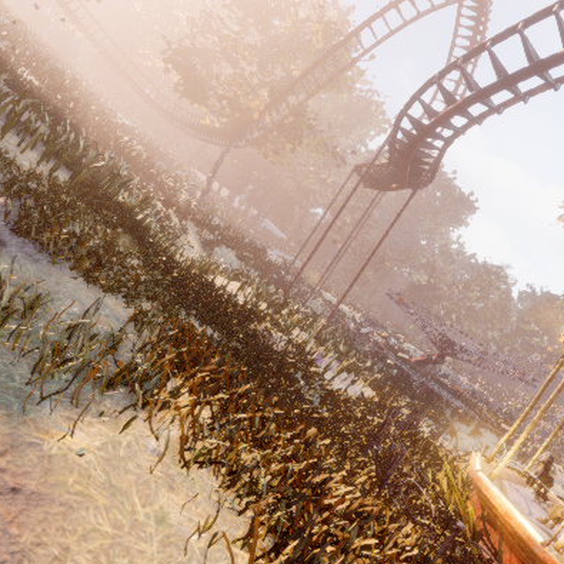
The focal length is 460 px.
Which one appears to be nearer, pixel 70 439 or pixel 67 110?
pixel 70 439

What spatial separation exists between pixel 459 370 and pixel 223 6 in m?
46.0

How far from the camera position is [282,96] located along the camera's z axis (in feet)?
106

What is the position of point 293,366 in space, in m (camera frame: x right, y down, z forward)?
(0.23, 2.16, 12.08)

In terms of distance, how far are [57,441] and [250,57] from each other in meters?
34.8

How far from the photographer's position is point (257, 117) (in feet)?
111

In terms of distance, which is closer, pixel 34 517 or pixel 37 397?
pixel 34 517

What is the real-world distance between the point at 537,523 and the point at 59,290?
9.52m

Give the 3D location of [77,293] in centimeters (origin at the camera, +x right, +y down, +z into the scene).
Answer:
(-252, 14, 538)

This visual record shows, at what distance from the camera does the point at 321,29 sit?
33.9 meters

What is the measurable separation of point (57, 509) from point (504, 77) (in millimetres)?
15953

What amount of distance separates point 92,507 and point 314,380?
11.2 metres

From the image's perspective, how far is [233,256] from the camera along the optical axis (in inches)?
1061

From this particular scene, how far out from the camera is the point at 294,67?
4368cm

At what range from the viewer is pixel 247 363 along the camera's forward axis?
9109 mm

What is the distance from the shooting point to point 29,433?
2.79 metres

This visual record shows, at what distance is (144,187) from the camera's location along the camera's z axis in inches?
917

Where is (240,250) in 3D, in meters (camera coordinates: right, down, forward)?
(-2.78, -2.05, 29.01)

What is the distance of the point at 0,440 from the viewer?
2.59m

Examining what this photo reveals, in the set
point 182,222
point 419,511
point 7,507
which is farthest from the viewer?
point 182,222

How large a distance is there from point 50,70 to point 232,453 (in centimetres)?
3461

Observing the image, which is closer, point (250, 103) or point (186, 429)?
point (186, 429)

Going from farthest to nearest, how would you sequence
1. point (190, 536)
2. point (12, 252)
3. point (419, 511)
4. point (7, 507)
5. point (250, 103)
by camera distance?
point (250, 103) → point (419, 511) → point (12, 252) → point (190, 536) → point (7, 507)
